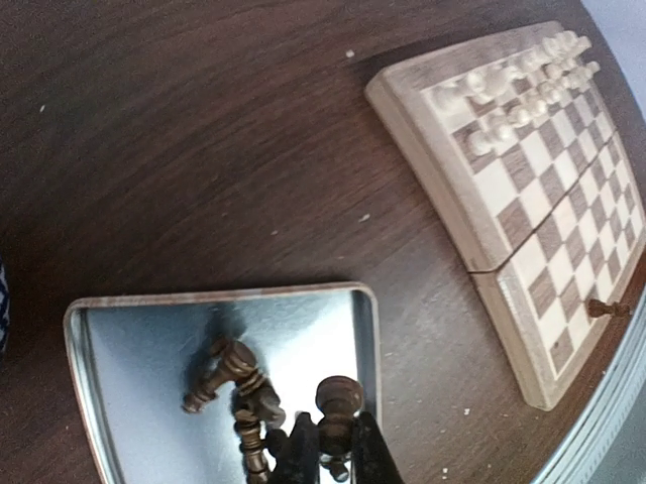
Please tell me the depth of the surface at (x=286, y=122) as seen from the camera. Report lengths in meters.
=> 0.19 m
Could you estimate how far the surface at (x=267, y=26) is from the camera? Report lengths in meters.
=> 0.19 m
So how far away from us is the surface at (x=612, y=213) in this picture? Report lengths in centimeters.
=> 26 cm
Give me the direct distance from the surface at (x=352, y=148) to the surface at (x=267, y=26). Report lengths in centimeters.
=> 10 cm
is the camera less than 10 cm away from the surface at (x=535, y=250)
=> No
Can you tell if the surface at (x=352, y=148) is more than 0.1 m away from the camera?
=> Yes
